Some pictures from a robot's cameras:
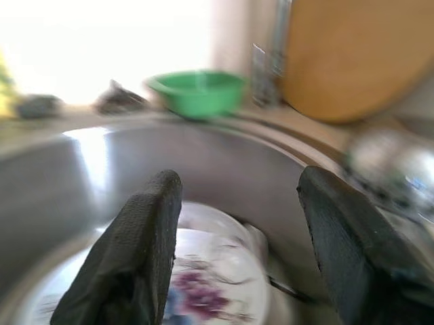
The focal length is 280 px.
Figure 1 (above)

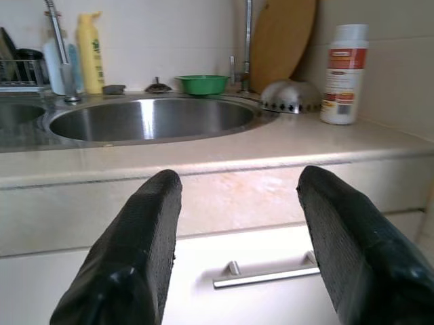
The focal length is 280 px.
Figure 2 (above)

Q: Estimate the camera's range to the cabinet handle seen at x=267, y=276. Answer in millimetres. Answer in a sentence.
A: The camera is separated from the cabinet handle seen at x=267, y=276 by 293 mm.
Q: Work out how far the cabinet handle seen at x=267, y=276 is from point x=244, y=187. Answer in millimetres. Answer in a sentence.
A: Measured in 3D, the distance from the cabinet handle seen at x=267, y=276 to point x=244, y=187 is 103 mm.
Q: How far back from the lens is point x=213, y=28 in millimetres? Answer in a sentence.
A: The depth at point x=213, y=28 is 776 mm.
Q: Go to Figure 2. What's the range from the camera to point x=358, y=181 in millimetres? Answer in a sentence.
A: The depth at point x=358, y=181 is 297 mm.
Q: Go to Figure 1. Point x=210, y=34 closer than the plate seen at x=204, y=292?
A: no
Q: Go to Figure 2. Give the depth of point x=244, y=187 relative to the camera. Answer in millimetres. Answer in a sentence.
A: Point x=244, y=187 lies at roughly 274 mm from the camera.
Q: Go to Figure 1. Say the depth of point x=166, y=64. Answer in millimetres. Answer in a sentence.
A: Relative to the camera, point x=166, y=64 sits at a depth of 457 mm.
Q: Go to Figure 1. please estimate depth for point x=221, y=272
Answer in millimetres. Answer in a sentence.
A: In camera coordinates, point x=221, y=272 has a depth of 304 mm.
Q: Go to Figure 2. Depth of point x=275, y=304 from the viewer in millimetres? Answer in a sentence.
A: Point x=275, y=304 lies at roughly 336 mm from the camera.
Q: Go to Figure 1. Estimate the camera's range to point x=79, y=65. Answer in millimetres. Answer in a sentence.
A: In camera coordinates, point x=79, y=65 has a depth of 421 mm.
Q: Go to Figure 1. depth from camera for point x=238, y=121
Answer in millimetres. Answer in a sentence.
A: The camera sees point x=238, y=121 at a depth of 402 mm.
